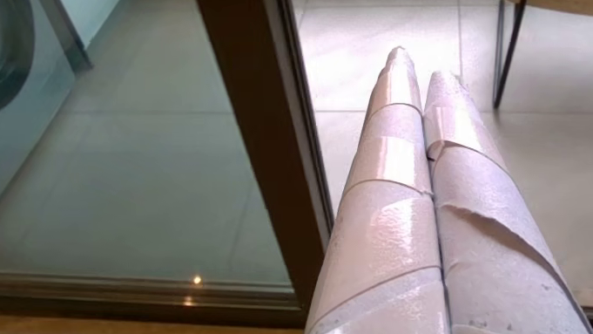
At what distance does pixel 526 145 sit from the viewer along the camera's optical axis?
5.096 ft

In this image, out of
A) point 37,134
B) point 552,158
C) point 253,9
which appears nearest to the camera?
point 253,9

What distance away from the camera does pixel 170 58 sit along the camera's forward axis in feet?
2.528

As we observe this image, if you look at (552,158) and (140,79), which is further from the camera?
(552,158)

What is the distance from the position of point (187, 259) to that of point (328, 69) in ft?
3.077

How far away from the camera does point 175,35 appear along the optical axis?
0.733m

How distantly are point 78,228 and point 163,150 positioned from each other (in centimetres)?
35.2

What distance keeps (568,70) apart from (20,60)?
1.546 meters

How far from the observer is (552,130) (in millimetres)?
1572

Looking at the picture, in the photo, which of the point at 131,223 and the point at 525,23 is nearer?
the point at 131,223

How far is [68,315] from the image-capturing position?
1.385 metres

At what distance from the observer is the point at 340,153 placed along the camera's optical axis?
5.414 ft

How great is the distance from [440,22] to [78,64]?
4.814 ft

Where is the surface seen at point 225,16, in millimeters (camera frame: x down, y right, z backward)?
(-176, -81, -677)

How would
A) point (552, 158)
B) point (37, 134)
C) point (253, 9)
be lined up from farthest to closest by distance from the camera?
point (552, 158), point (37, 134), point (253, 9)

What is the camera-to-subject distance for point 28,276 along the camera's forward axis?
54.20 inches

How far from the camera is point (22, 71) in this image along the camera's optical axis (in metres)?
0.850

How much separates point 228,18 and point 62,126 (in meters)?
0.397

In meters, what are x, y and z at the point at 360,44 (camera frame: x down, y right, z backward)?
(-0.428, 0.229, -1.969)

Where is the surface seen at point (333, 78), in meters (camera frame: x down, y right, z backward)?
(-0.292, 0.128, -1.874)

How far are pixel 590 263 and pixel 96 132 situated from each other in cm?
110.4

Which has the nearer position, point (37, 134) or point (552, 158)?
point (37, 134)

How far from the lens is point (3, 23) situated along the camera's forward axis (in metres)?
0.783
